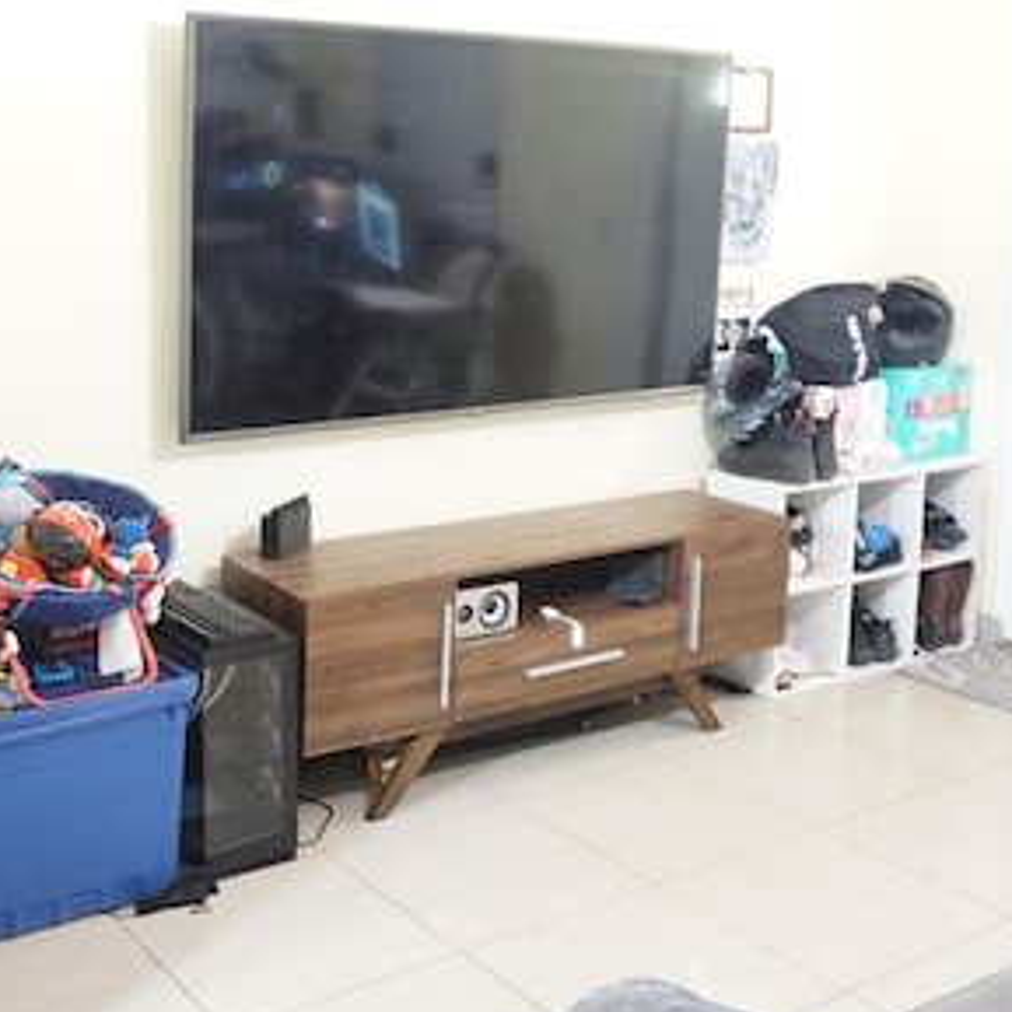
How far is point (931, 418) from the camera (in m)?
4.375
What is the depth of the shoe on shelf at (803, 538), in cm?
415.2
